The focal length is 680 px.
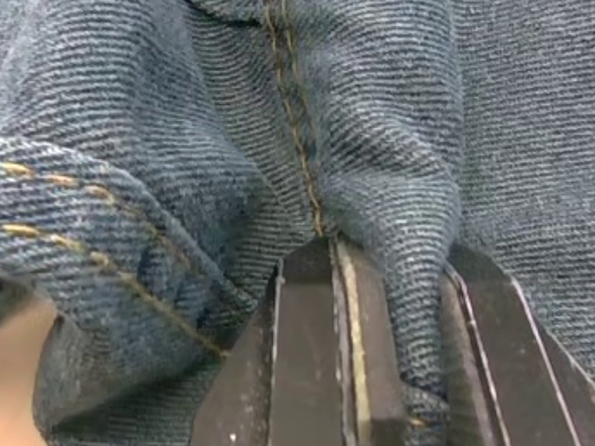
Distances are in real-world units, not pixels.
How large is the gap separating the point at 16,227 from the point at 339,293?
0.111 feet

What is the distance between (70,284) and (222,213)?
0.028 meters

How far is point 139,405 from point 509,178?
6.2cm

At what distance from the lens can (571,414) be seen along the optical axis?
2.45 inches

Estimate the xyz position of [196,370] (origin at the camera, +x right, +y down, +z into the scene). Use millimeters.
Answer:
(-14, 20, 94)

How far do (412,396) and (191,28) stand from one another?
7.2cm

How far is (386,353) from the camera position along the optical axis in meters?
0.068

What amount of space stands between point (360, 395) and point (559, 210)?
1.81 inches

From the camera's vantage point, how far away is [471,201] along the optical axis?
0.100 meters

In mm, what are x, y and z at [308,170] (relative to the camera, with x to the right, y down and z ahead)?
(1, -8, 98)

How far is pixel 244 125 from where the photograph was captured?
107 mm

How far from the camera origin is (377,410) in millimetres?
62

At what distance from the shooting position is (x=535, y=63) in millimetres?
102

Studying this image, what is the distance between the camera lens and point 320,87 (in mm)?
96

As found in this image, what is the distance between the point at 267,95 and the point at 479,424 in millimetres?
63

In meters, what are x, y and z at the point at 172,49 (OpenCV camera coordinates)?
(-0.018, -0.025, 0.099)

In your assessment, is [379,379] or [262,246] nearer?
[379,379]

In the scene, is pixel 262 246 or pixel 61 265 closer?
pixel 61 265

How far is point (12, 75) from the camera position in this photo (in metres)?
0.082

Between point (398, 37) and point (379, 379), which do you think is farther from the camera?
point (398, 37)

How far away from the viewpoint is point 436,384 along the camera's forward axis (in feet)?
0.240
